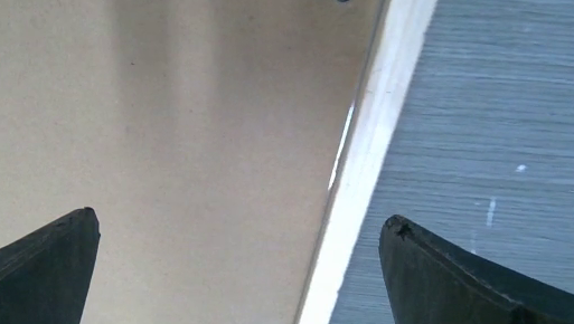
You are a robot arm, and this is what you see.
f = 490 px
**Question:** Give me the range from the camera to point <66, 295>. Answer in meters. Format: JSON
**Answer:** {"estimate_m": 0.122}

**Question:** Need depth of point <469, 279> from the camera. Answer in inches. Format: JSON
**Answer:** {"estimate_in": 3.8}

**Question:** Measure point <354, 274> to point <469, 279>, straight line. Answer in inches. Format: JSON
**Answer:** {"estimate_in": 6.4}

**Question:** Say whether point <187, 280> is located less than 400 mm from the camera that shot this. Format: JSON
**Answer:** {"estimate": true}

